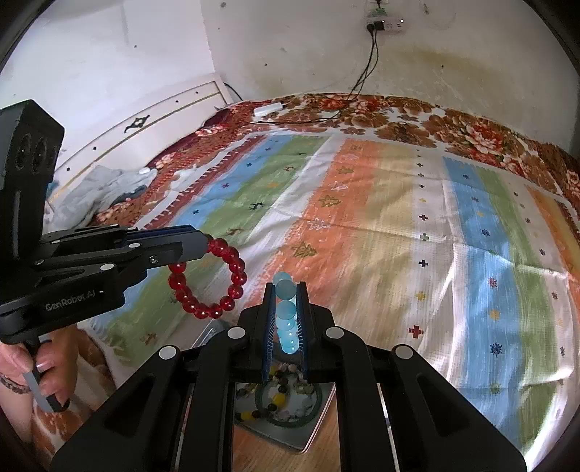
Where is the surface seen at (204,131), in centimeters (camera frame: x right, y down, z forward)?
(-39.3, -49.8, 90.9)

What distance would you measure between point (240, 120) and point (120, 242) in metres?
1.004

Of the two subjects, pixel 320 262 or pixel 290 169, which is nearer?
pixel 320 262

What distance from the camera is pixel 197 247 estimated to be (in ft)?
0.428

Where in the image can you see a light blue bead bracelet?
(285, 315)

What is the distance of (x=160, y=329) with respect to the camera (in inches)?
10.59

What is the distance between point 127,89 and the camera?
64.6 centimetres

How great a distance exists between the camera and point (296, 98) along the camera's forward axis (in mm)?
962

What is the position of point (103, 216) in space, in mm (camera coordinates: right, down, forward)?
(-579, -66, 517)

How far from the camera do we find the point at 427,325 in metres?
0.228

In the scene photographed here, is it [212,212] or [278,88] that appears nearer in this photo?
[212,212]

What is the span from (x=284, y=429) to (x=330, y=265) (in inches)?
9.25

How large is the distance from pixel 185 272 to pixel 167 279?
3.6 centimetres

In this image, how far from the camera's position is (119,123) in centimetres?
66.9

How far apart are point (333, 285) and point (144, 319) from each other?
300mm

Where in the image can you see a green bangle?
(290, 417)

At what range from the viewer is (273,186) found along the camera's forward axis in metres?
0.508

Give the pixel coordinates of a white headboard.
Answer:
(145,119)

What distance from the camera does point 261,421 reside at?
0.587 ft

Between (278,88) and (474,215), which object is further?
(278,88)
